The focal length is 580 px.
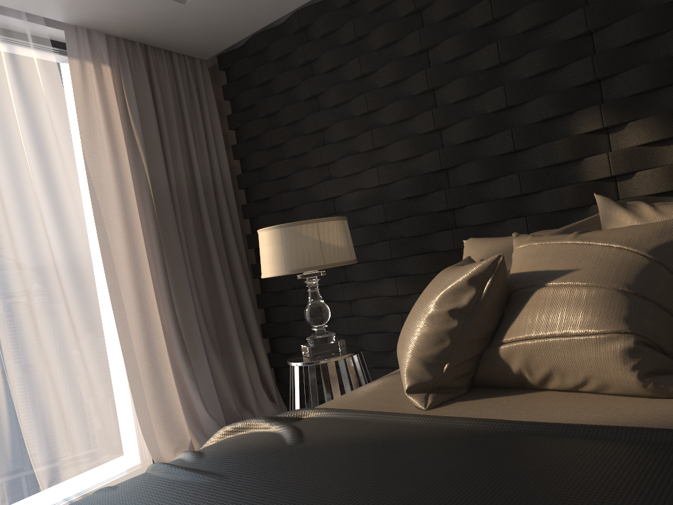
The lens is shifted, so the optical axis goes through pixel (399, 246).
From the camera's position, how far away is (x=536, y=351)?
147cm

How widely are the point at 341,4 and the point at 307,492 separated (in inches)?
107

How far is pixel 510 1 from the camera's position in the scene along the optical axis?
2.55 m

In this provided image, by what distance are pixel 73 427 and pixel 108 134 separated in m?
1.55

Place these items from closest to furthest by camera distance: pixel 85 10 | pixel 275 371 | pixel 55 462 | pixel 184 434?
pixel 55 462, pixel 85 10, pixel 184 434, pixel 275 371

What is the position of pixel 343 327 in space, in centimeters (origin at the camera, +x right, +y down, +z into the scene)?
(-33, 47, 337)

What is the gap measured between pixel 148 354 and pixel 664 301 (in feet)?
8.99

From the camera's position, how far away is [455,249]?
9.46 ft

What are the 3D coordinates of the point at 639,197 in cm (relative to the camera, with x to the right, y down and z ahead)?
(95, -20, 230)

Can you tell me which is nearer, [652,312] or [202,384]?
[652,312]

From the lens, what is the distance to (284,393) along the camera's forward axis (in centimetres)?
377

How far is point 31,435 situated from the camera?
269cm

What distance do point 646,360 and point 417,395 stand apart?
587 mm

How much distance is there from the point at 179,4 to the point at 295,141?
3.05 ft

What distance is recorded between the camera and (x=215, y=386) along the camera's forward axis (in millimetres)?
3461

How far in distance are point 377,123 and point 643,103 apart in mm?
1365

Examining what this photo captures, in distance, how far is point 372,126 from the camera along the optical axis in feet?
10.3

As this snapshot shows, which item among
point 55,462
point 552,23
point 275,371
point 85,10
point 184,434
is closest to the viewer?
point 552,23

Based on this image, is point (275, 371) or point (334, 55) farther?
point (275, 371)

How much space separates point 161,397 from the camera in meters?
3.19

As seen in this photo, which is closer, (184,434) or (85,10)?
(85,10)

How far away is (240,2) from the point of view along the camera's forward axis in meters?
3.14

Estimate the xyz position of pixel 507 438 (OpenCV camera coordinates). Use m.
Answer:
(0.22, 0.39, 1.16)
